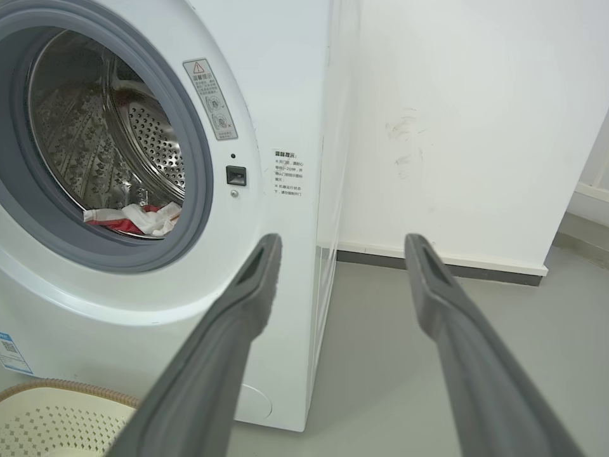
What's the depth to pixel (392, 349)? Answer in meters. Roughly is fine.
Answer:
Approx. 0.74 m
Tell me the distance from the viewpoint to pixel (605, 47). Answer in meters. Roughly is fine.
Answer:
Approx. 0.65 m
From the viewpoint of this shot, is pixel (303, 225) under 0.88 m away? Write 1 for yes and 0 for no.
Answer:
1
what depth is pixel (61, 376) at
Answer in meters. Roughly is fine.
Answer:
Approx. 0.60 m
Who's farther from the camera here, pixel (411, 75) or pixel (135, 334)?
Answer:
Pixel (411, 75)
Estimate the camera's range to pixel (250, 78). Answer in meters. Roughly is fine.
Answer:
Approx. 0.30 m
